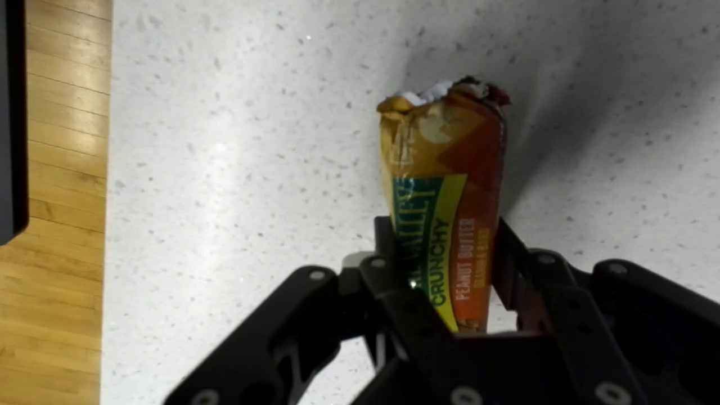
Q1. I want to know how far the spot at pixel column 275, row 141 is from the camera. Use inches.
A1. 6.9 inches.

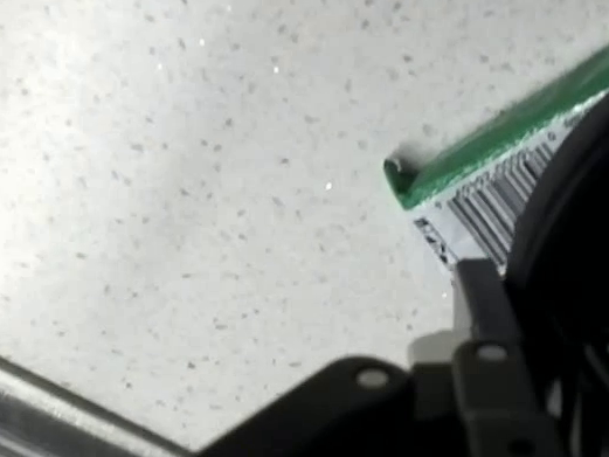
Q2. I want to know how far the spot at pixel column 385, row 67 is from the camera. Use inches.
A2. 9.5 inches.

